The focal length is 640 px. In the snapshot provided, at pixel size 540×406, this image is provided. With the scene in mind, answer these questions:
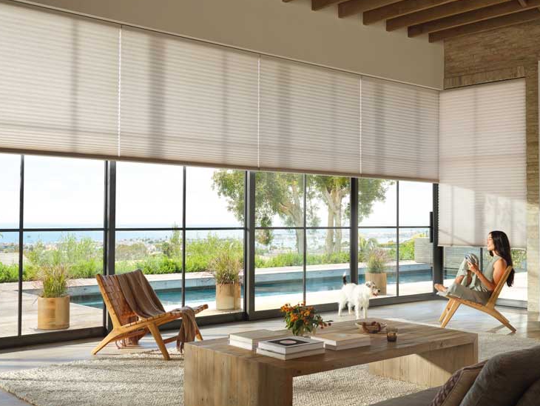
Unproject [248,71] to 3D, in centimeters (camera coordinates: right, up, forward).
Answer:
(-24, 147, 719)

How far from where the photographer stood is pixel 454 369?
464 cm

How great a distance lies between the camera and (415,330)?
15.7 feet

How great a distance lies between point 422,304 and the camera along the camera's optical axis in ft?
30.0

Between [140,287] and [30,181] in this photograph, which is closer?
[140,287]

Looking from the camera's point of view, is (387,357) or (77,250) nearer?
(387,357)

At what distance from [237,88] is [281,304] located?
302 centimetres

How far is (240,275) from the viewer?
25.3ft

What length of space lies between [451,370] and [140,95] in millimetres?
3844

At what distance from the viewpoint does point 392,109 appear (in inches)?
345

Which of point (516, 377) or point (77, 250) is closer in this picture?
point (516, 377)

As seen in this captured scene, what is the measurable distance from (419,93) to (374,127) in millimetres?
1071

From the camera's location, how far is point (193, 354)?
13.2ft

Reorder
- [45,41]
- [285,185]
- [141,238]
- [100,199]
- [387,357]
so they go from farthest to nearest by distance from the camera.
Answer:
[100,199]
[141,238]
[285,185]
[45,41]
[387,357]

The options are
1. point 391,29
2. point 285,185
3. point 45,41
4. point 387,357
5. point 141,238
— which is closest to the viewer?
point 387,357

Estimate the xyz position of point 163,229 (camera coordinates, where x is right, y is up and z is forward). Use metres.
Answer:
(-1.16, -0.28, 6.96)

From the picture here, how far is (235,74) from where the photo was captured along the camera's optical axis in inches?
278

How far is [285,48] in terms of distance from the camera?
24.4 feet

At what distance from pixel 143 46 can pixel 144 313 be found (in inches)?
103

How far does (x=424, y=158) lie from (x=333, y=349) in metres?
5.69

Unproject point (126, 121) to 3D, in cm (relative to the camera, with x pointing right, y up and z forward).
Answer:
(-139, 79, 624)

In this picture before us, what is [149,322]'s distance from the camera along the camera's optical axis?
18.1 ft

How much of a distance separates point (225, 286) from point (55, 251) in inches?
119
